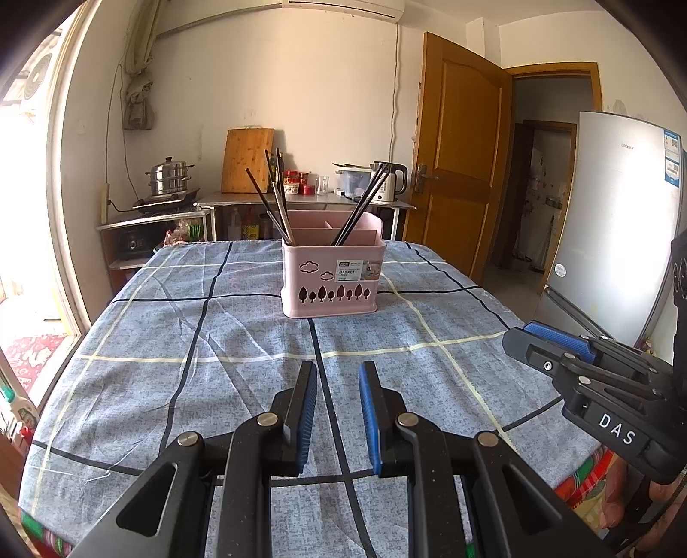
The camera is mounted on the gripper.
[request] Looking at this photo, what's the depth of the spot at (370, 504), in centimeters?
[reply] Maybe 16.3 cm.
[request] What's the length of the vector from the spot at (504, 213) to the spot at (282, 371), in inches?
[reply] That's roughly 129.1 in.
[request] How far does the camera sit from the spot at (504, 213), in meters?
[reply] Maybe 2.602 m.
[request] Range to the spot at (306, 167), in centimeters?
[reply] Somewhere near 159.0 cm.
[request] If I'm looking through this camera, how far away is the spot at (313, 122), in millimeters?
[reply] About 1449 mm.
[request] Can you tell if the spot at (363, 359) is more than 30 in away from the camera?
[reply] No
